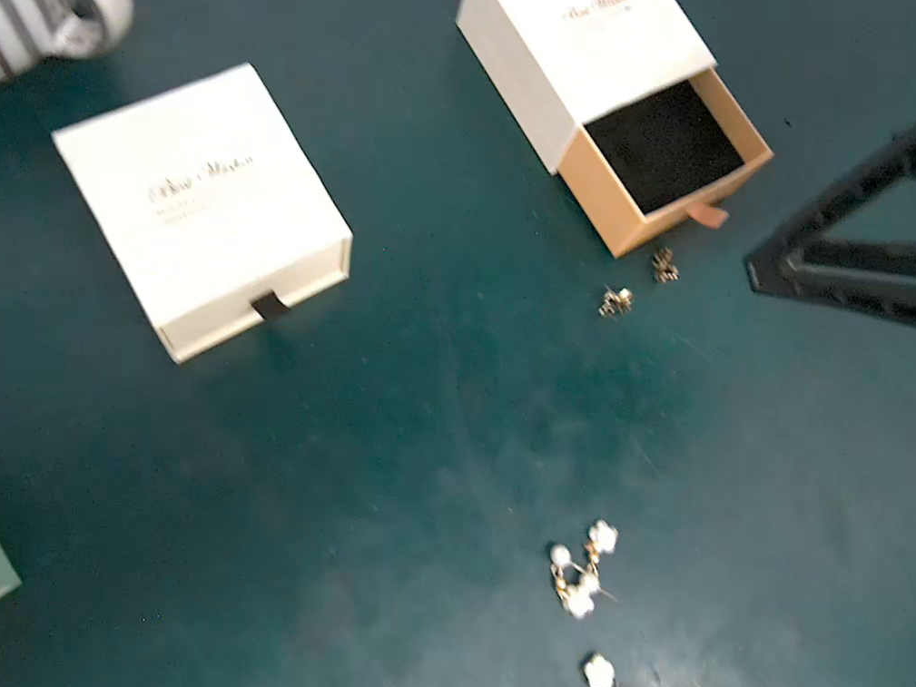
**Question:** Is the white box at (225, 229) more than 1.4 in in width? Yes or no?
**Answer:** yes

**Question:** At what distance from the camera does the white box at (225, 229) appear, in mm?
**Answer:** Estimated at 217 mm.

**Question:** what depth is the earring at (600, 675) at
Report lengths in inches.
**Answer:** About 9.7 in from the camera.

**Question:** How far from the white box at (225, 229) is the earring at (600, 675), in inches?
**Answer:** Roughly 8.5 in in a straight line.

